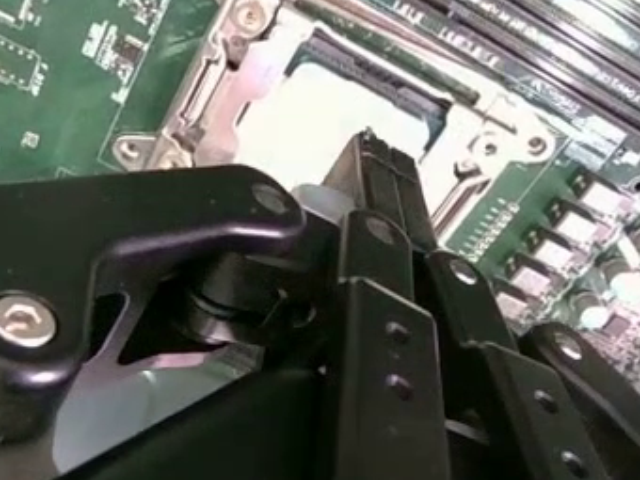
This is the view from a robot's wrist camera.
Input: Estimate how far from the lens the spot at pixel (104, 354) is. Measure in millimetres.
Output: 98 mm
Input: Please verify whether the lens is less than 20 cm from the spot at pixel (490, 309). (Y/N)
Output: Y
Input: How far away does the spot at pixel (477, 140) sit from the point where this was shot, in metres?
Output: 0.191 m
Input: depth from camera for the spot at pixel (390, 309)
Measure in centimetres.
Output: 9.9 cm
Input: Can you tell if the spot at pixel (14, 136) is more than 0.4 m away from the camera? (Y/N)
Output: N
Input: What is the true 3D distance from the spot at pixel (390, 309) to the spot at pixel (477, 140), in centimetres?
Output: 10.3 cm
